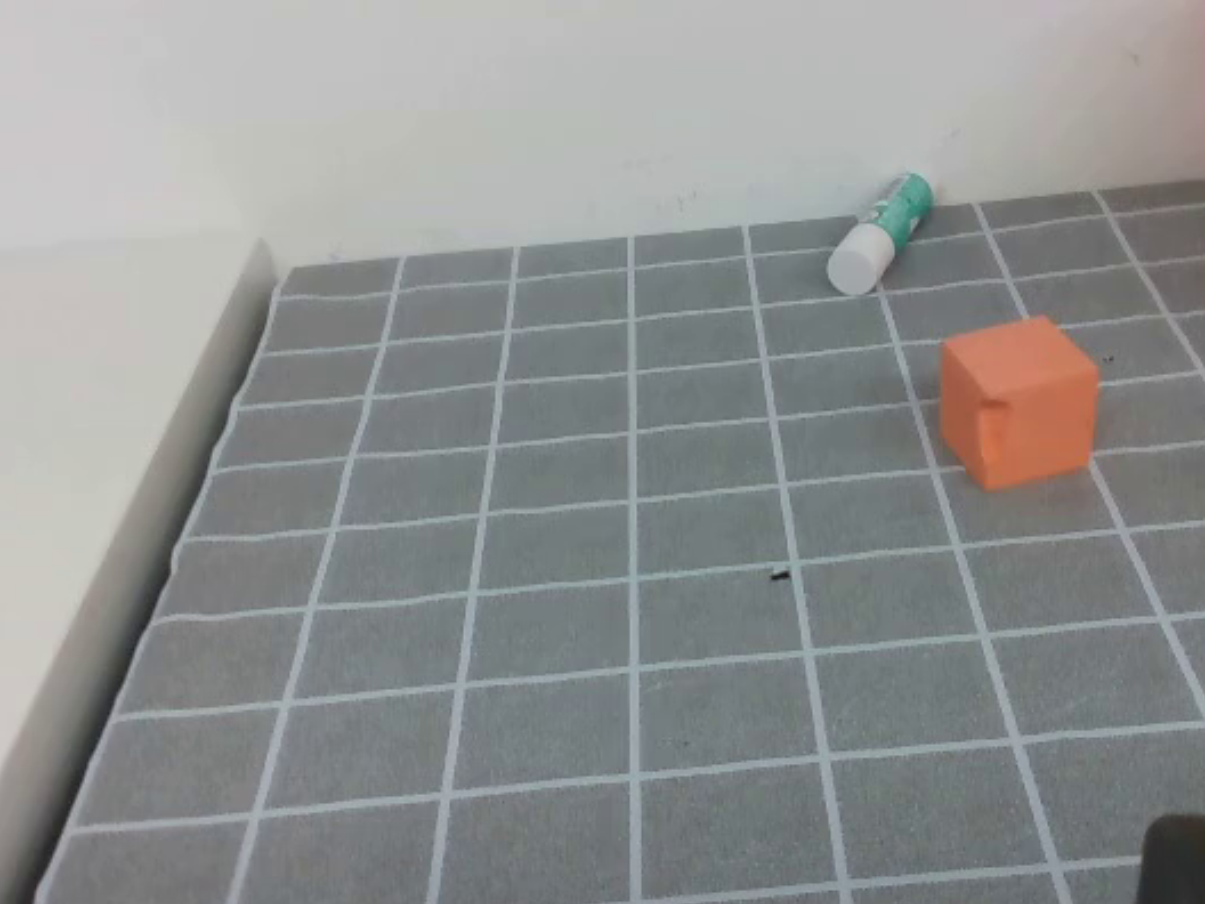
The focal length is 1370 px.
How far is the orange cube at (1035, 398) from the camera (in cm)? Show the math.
Physical size: about 5.1 cm
Edge pixels: (941, 420), (1097, 384)
Apparent size = sqrt((1097 - 941)^2 + (420 - 384)^2) = 160 px
Distance from the camera = focal length * physical size / apparent size = 1370 * 5.1 / 160 = 43.7 cm
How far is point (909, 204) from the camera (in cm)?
55.6
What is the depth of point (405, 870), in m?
0.340
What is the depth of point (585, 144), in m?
0.570
